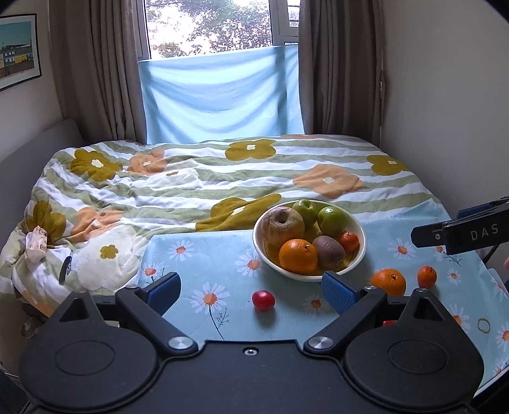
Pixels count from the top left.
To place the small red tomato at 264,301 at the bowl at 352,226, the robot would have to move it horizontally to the right in the image.
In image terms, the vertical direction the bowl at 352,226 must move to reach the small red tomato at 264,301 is down.
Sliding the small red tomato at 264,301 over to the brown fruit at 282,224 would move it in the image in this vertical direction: up.
